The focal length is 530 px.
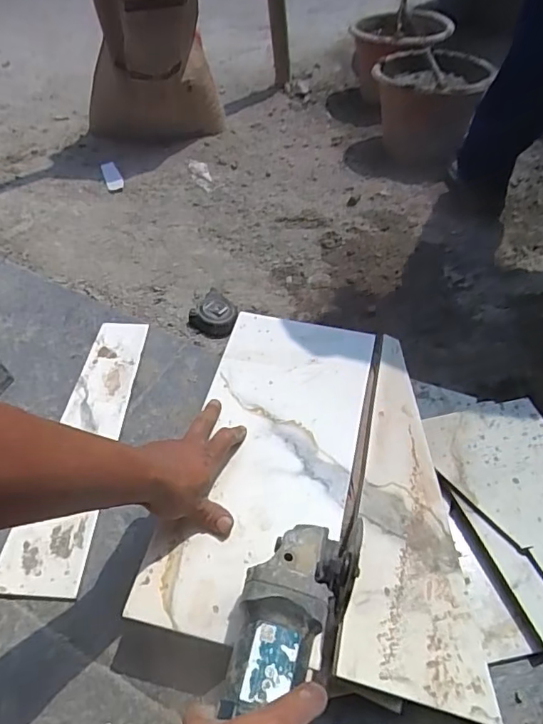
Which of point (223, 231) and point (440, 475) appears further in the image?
point (223, 231)

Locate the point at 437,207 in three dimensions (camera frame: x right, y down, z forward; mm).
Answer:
(357, -334, 1132)

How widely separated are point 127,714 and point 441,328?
26.44 inches

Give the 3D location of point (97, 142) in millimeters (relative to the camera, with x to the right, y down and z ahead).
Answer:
(-462, -583, 1396)

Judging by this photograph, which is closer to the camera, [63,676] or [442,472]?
[63,676]

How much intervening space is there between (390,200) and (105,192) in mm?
642

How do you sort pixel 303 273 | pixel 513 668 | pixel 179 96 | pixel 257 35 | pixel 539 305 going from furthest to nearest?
pixel 257 35, pixel 179 96, pixel 303 273, pixel 539 305, pixel 513 668

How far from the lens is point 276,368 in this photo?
2.174ft

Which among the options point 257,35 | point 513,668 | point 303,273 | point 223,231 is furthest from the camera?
point 257,35

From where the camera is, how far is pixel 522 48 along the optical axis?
0.915m

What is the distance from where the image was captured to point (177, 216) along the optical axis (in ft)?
3.687

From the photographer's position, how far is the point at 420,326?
86.6cm

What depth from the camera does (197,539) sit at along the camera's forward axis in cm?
53.4

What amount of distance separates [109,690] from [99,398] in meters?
0.355

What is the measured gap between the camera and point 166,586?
509mm

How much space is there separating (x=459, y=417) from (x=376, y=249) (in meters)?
0.452

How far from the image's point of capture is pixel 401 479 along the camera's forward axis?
585mm

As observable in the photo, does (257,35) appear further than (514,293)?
Yes

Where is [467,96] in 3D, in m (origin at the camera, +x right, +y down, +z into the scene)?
(0.403, -0.546, 1.081)

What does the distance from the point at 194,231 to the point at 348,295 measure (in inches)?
14.38

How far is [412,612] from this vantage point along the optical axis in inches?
20.33

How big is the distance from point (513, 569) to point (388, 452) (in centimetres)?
17.8

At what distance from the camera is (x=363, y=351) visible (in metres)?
0.667
